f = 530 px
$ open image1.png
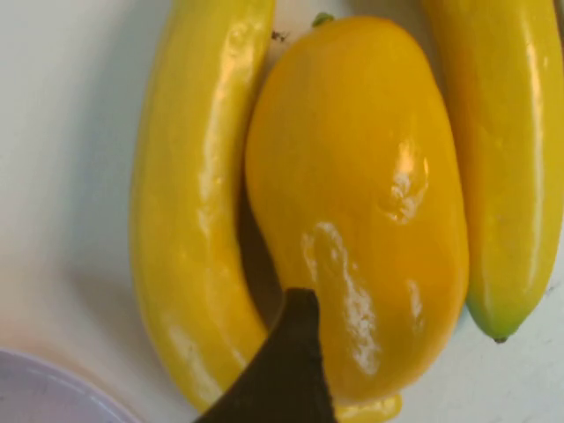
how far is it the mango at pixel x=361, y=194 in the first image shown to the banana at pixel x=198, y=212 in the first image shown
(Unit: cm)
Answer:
5.2 centimetres
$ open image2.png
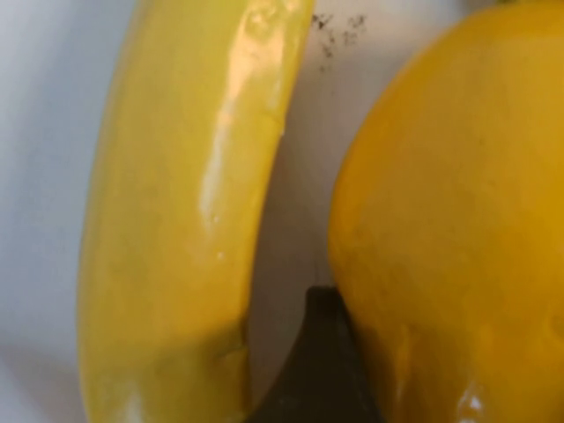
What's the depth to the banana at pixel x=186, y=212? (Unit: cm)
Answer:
10.2 centimetres
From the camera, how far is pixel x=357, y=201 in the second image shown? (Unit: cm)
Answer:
10.1 centimetres
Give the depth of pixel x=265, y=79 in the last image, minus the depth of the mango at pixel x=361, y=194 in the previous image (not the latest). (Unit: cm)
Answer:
-4.0 centimetres
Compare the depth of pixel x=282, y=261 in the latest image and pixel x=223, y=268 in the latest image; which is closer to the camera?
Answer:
pixel x=223, y=268 in the latest image
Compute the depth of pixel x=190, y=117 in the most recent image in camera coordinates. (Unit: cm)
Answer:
10.0 centimetres
